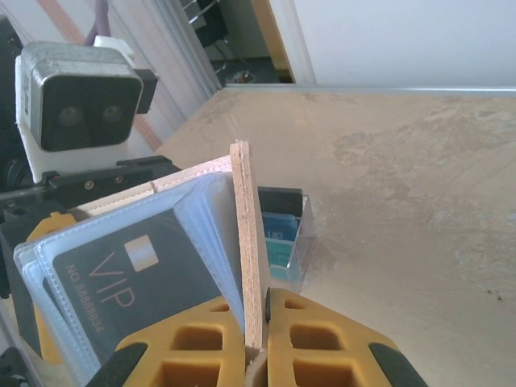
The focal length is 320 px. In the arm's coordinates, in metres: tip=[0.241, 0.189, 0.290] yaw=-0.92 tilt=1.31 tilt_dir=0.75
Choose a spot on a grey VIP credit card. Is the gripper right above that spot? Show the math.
Grey VIP credit card: at (142, 273)
Where the gripper would land: (258, 306)
Error right in the image ~ -0.038 m
Error up in the image ~ 0.014 m
Image right, in the arm's axes = (cos(yaw), sin(yaw)) = (cos(-0.92), sin(-0.92)) = (0.606, -0.796)
Image up, in the arm's axes = (-sin(yaw), cos(yaw)) = (0.796, 0.606)
Move = error right * image right + error up * image up = -0.038 * (0.606, -0.796) + 0.014 * (0.796, 0.606) = (-0.012, 0.039) m
Target = tip + move = (0.241, 0.189) + (-0.012, 0.039) = (0.229, 0.228) m
Length of the move = sqrt((-0.012)**2 + 0.039**2) = 0.041 m
Lined up (within 0.02 m)? 0.041 >= 0.02, so no
